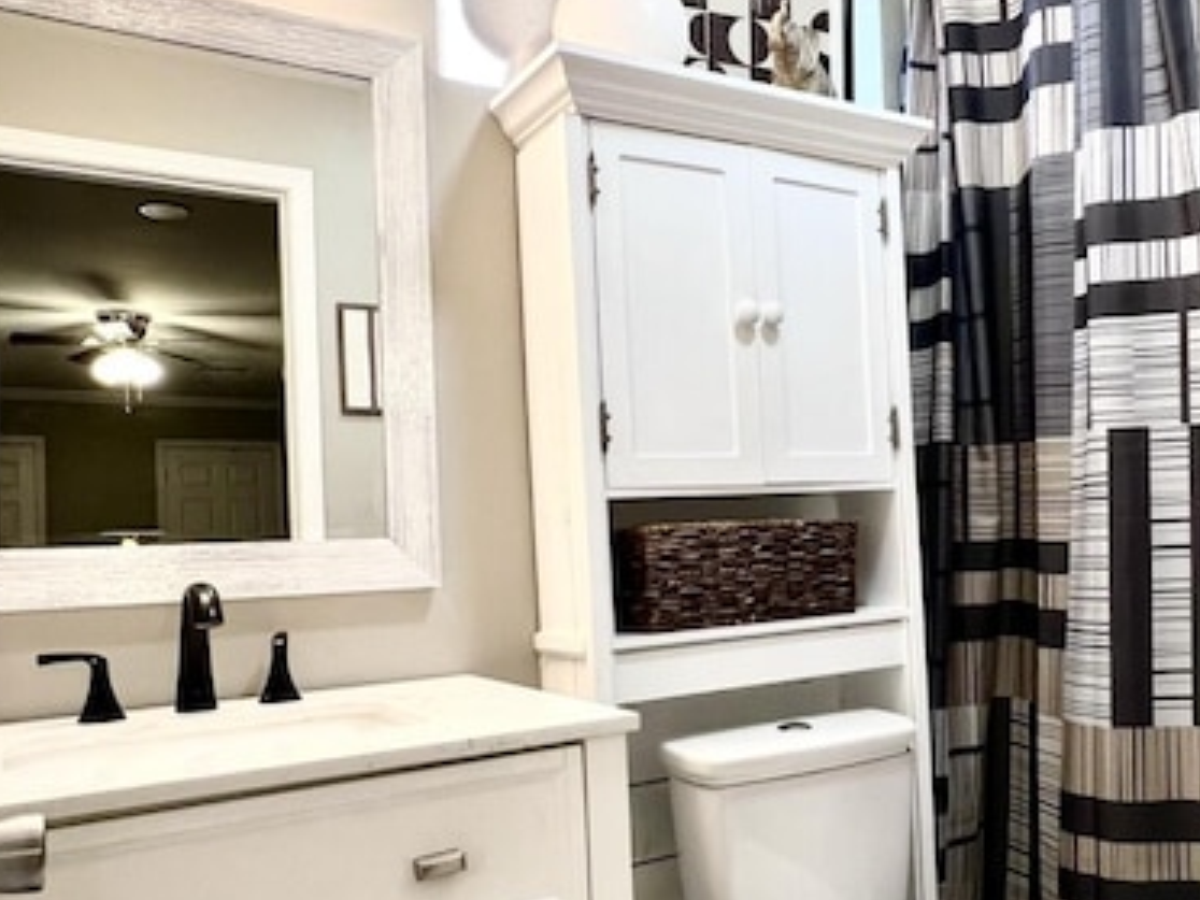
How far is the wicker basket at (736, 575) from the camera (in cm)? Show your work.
Opposite edges: (614, 578), (859, 571)
Physical size ≈ 39.8 cm
Apparent size = √((859 − 614)² + (578 − 571)²) = 245 px
Focal length ≈ 1110 px
Distance from the camera = focal length × physical size / apparent size = 1110 × 39.8 / 245 = 180.3 cm
